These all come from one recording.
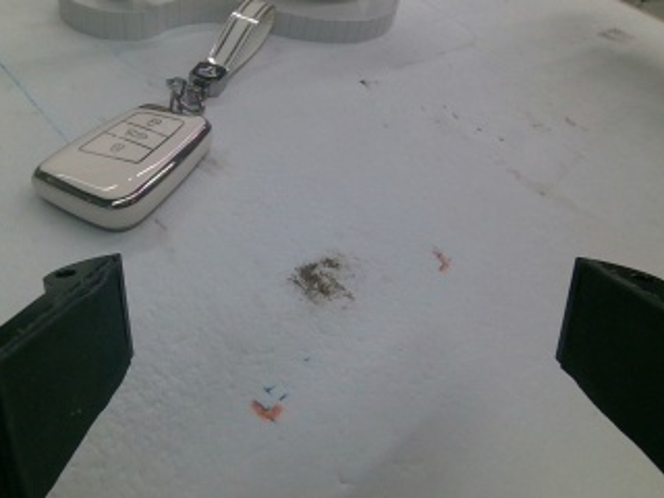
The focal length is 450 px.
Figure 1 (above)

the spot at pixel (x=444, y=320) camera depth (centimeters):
17.5
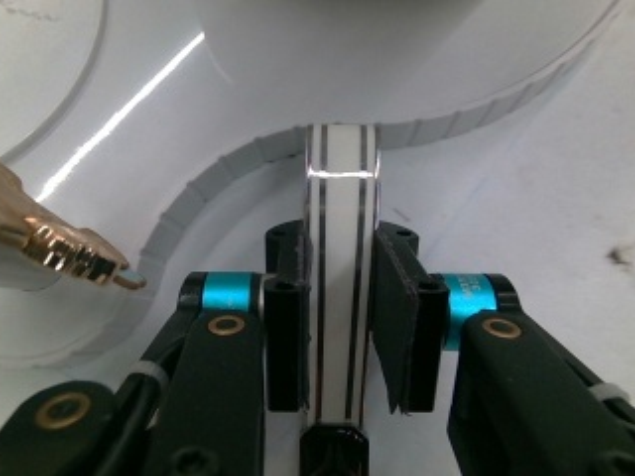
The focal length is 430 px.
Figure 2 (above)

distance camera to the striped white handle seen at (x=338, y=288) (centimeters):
8.6
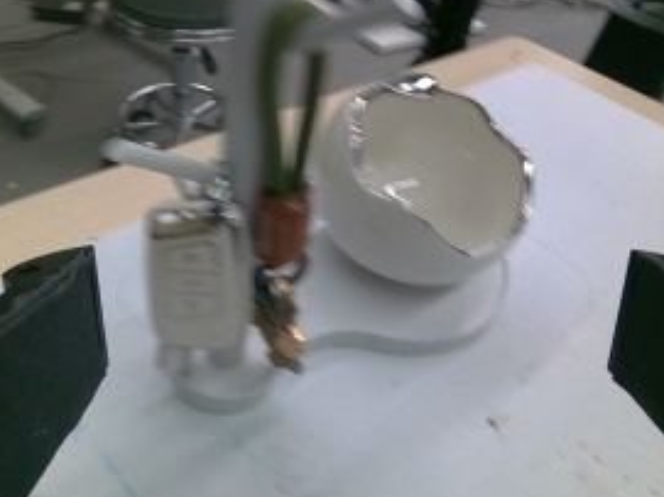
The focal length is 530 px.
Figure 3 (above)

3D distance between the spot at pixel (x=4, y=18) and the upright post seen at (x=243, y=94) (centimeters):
219.0
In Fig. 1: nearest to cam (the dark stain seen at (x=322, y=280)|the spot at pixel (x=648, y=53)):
dark stain seen at (x=322, y=280)
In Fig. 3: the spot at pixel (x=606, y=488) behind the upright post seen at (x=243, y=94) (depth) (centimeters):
12.2
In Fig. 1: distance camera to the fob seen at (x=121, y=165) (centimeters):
16.0
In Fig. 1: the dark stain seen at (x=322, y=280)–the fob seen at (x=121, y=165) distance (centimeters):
8.6
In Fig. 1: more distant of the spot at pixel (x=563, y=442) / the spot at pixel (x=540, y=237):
spot at pixel (x=540, y=237)
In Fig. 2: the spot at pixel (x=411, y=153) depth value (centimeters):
12.6
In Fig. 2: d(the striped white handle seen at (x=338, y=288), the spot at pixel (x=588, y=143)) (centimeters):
9.1
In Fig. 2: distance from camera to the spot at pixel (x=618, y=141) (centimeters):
12.5
